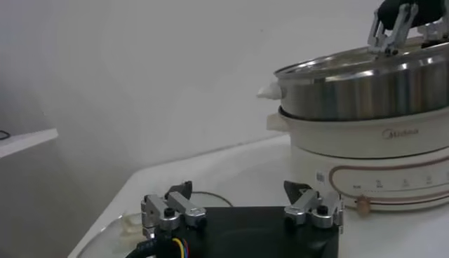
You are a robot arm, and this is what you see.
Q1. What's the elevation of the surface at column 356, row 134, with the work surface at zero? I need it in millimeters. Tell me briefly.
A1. It's 129 millimeters up.

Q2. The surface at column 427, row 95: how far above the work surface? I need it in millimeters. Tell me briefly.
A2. Its height is 168 millimeters.

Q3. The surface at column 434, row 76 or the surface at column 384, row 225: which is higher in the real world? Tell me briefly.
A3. The surface at column 434, row 76 is higher.

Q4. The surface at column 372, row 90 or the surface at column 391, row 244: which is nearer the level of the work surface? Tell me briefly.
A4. It's the surface at column 391, row 244.

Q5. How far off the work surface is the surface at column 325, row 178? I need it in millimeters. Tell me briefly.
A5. Its height is 59 millimeters.

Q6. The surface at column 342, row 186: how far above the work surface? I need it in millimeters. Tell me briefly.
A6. It's 50 millimeters up.

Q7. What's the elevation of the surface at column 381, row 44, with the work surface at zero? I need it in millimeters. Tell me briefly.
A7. Its height is 232 millimeters.

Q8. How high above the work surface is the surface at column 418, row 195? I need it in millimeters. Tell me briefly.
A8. It's 34 millimeters up.

